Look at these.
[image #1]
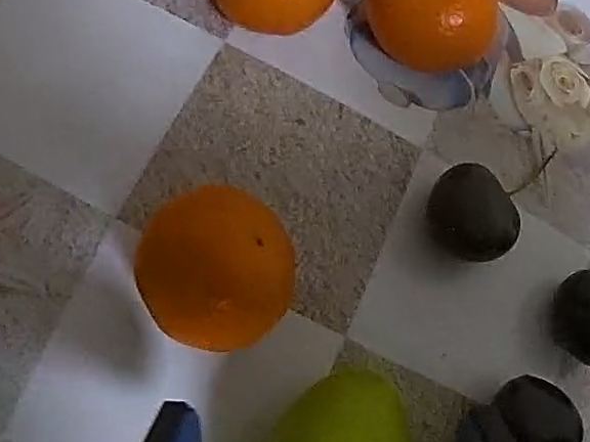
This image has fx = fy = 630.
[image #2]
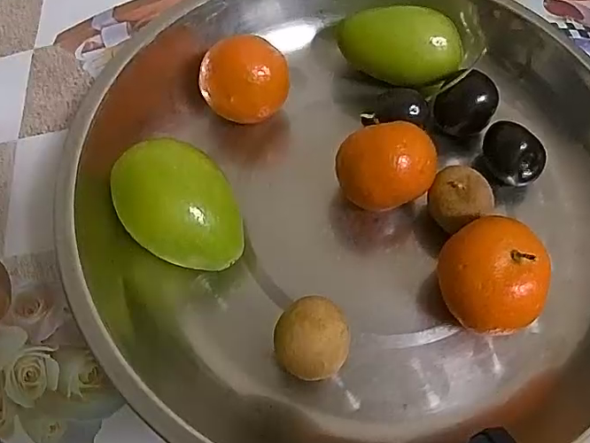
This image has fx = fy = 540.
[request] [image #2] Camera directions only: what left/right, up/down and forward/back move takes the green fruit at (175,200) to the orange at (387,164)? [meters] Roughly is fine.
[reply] right by 0.07 metres; up by 0.01 metres; back by 0.00 metres
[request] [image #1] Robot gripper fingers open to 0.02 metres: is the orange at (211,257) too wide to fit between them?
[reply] yes
